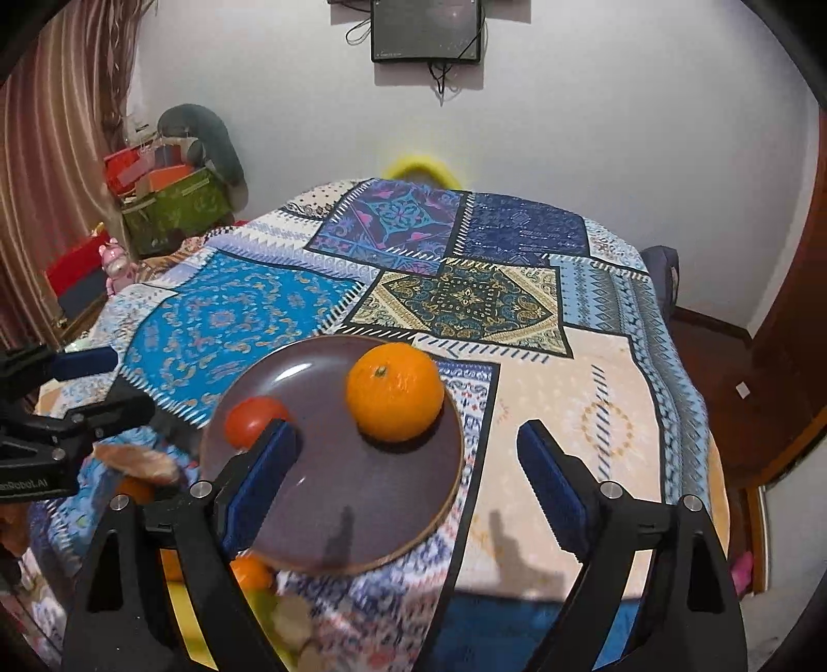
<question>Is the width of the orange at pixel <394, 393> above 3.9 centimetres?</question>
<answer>Yes.</answer>
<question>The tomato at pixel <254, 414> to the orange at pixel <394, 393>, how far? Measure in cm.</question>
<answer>9.7</answer>
